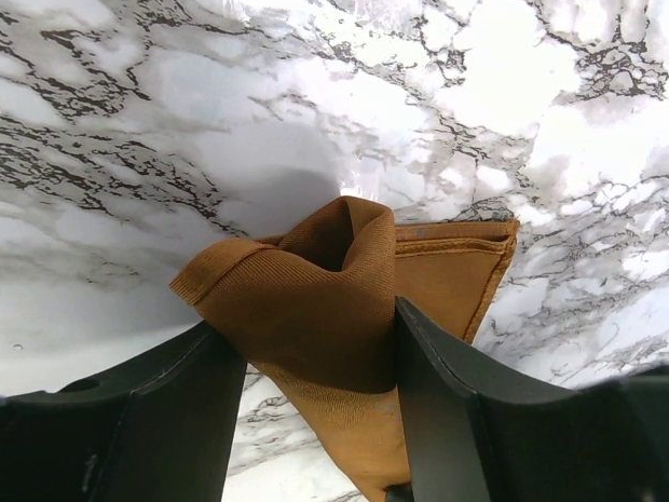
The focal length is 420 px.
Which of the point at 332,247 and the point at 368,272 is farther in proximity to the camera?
the point at 332,247

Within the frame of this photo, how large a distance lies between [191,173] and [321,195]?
0.139 ft

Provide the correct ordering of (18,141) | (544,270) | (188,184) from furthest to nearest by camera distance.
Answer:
1. (544,270)
2. (188,184)
3. (18,141)

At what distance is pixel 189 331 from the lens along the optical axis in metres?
0.108

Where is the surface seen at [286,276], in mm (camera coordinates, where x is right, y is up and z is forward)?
(-13, -7, 114)

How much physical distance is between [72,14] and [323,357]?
10.4 centimetres

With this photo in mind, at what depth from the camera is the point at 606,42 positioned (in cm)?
16.0

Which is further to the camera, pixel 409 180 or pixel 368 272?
pixel 409 180

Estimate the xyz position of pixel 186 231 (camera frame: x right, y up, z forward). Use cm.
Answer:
(-4.5, 0.6, 12.8)

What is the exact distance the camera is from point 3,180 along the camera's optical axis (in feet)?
0.331

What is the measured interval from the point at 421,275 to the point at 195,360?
11.2 centimetres

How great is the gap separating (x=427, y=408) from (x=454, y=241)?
103mm

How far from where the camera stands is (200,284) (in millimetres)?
113

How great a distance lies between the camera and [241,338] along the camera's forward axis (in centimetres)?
11.9

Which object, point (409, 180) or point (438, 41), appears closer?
point (438, 41)

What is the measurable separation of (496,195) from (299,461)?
0.168 metres

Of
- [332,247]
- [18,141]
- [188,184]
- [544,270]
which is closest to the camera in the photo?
[18,141]

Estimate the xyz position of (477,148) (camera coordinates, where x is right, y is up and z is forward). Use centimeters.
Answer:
(5.4, 3.9, 16.0)

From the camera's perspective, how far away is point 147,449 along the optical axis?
0.069 m

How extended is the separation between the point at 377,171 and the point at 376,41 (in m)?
0.041

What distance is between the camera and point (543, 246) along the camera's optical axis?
21.5 centimetres

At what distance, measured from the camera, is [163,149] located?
112 mm

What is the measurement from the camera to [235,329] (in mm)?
117
